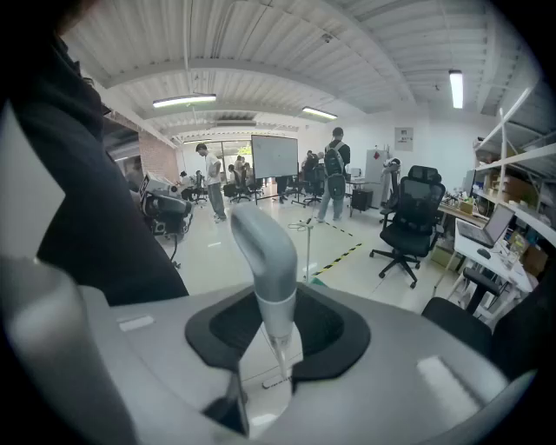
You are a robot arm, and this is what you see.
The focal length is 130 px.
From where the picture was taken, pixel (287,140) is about 2.834m away.
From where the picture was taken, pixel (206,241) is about 2.043m away.
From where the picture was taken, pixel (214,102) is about 2.632m away.
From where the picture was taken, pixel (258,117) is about 4.227m away.
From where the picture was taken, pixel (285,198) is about 4.337m away.
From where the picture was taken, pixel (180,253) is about 1.707m away.
